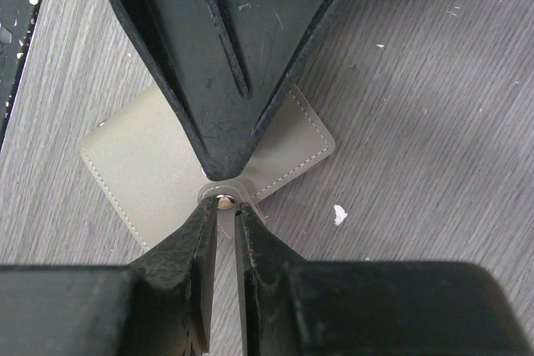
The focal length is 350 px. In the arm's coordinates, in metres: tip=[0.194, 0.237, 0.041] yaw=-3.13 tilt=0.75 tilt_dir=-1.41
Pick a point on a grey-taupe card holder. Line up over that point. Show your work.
Grey-taupe card holder: at (139, 157)
Going straight down, the gripper lands at: (225, 208)
Offset right in the picture ≈ -0.043 m
Offset up in the picture ≈ 0.020 m
Picture right, in the arm's axes = (cos(yaw), sin(yaw)) = (cos(-3.13), sin(-3.13)) = (-1.000, -0.012)
Picture up, in the arm's axes = (-sin(yaw), cos(yaw)) = (0.012, -1.000)
Move = offset right · picture right + offset up · picture up = -0.043 · (-1.000, -0.012) + 0.020 · (0.012, -1.000) = (0.043, -0.019) m
Target = tip + move = (0.194, 0.237) + (0.043, -0.019) = (0.237, 0.218) m
Length of the move = √(0.043² + (-0.019)²) = 0.047 m
Lined up before the move (within 0.02 m)? 0.047 ≥ 0.02, so no
